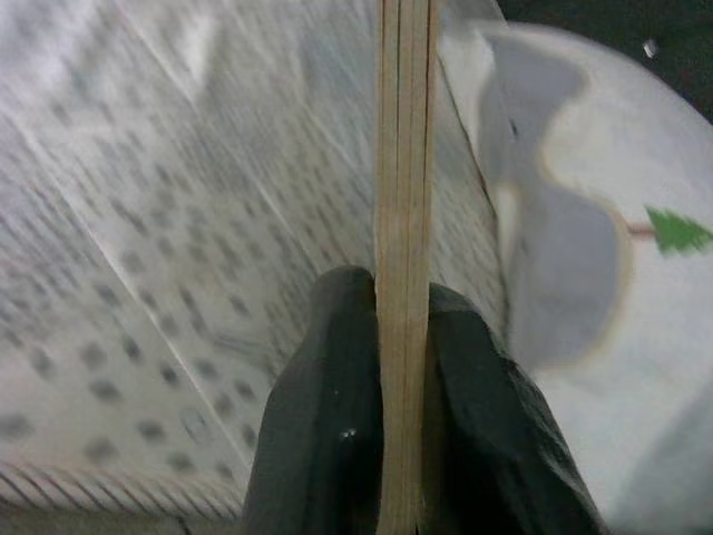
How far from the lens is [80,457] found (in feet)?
0.506

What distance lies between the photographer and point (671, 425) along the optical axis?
0.254 m

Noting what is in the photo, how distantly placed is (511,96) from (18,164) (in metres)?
0.459

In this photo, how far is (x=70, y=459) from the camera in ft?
0.499

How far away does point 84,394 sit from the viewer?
0.164m

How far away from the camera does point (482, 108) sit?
1.746 feet

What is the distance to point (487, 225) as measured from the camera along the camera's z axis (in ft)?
1.439

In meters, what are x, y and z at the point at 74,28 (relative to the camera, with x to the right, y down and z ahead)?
(-0.159, -0.131, 0.248)

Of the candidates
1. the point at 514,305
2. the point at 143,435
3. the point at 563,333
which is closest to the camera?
the point at 143,435

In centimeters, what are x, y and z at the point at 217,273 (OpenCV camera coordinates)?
(-7.1, 0.4, 22.4)

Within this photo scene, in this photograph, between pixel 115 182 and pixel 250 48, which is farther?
pixel 250 48

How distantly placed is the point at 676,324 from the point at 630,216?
0.298 ft

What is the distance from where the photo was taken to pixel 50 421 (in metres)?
0.154

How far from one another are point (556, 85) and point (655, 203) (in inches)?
7.25

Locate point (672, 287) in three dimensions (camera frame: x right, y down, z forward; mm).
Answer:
(206, 14, 298)

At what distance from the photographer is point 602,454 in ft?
0.819

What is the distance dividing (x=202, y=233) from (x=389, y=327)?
7.11 inches

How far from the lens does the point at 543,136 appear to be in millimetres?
432

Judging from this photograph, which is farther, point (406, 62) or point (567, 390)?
point (567, 390)

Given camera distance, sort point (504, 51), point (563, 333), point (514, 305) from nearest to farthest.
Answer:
point (563, 333), point (514, 305), point (504, 51)

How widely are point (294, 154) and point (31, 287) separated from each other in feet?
0.595

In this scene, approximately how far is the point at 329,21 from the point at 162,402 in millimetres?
412

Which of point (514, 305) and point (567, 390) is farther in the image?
point (514, 305)
